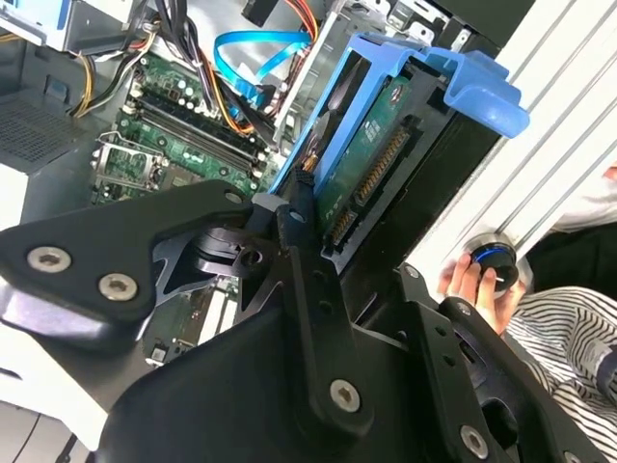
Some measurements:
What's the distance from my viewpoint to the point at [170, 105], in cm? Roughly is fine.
It's about 40 cm away.
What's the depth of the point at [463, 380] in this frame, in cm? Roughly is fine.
The camera is 8 cm from the point at [463, 380].
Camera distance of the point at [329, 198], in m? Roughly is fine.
Maybe 0.13 m.
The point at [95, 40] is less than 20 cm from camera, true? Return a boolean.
False
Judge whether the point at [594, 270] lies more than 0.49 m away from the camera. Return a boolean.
True
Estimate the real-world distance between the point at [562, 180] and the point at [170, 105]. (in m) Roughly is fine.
0.47 m
